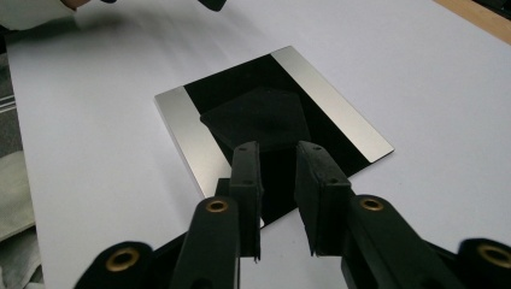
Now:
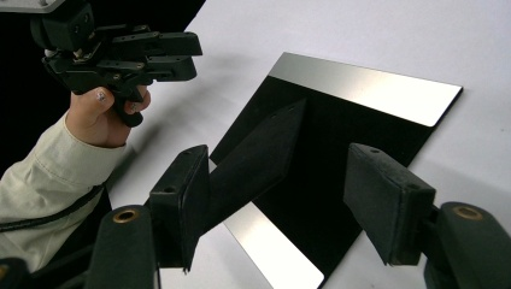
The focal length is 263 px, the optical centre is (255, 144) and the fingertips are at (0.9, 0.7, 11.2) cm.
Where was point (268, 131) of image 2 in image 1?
[270, 102]
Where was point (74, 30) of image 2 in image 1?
out of view
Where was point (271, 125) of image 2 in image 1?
[270, 98]
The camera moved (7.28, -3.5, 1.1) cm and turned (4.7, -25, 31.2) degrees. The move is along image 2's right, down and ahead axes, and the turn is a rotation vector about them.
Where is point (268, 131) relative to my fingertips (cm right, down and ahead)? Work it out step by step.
Same point in image 1: (270, 102)
Lens distortion: small
Corrected for the turn = (270, 102) rotated by (-4.7, 25, -31.2) degrees = (367, 85)
Disparity in x = 367 − 268 = 99 px
Pixels from centre = 367 − 255 = 112 px
Depth = (focal length × move right − pixels from centre × move ahead) / disparity = (263 × 7.28 − 112 × 1.1) / 99 = (1914.64 − 123.2) / 99 = 1791.44 / 99 = 18.1 cm
Right of the camera = (x − centre x) × depth / focal length = (268 − 255) × 18.1 / 263 = 0.9 cm
Down from the camera = (y − centre y) × depth / focal length = (131 − 144) × 18.1 / 263 = -0.9 cm
Offset = (right, down, depth) − fingertips = (0.9, -0.9, 18.1) − (0.9, 0.7, 11.2) = (0.0, -1.6, 6.9) cm
Would closing now pinch that exact spot? no
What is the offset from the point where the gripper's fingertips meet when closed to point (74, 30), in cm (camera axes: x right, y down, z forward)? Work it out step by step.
Same point in image 1: out of view, so can't triangulate
Depth by eye ≈ 23.9 cm
Right of the camera ≈ -16.6 cm
Down from the camera ≈ -10.5 cm
Offset = (right, down, depth) − fingertips = (-16.6, -10.5, 23.9) − (0.9, 0.7, 11.2) = (-17.5, -11.2, 12.7) cm
Would closing now pinch that exact spot? no
